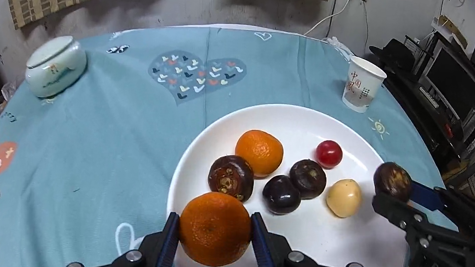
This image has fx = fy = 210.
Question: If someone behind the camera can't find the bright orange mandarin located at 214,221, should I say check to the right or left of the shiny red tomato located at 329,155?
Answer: Left

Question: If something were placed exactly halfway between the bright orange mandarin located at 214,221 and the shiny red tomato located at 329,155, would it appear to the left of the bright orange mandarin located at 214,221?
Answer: No

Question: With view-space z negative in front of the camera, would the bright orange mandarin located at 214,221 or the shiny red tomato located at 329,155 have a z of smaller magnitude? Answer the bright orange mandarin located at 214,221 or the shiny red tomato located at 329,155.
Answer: The bright orange mandarin

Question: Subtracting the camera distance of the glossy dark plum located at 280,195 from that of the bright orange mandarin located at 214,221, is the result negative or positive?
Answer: Negative

